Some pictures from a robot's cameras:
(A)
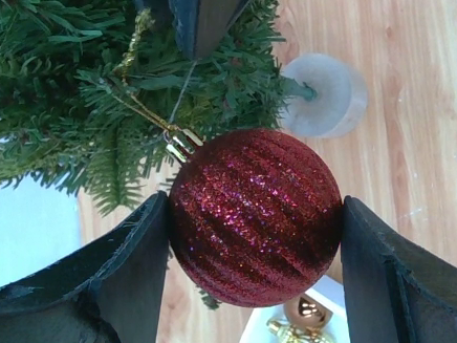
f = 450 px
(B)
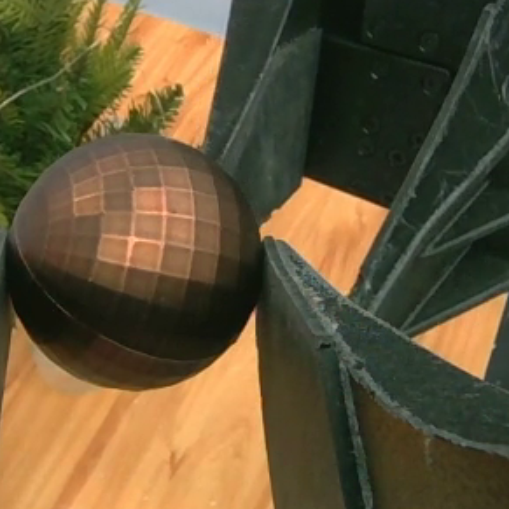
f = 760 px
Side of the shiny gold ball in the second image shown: left.
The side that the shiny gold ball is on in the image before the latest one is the right.
